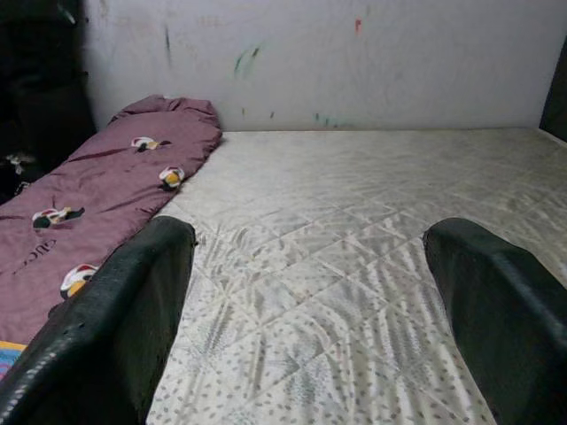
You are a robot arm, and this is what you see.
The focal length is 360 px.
The spot at 386,324 — depth in centimetres? -> About 57.0cm
Let me know the depth of the spot at 532,234. In centimetres, please. -> About 77.1cm
How far does the spot at 244,158 lie from the point of view of this shot in centimetres? -> About 123.5cm
I'd like to know which is nearer the camera: the spot at 305,362 or the spot at 446,200. -> The spot at 305,362
Q: distance between the spot at 451,144 and the spot at 244,158 in centimetres? -> About 72.4cm
Range to the spot at 451,144 in centimetres? -> About 126.4cm
Checking: how far is the spot at 367,186 from my camera right now in centimetres? -> About 100.4cm
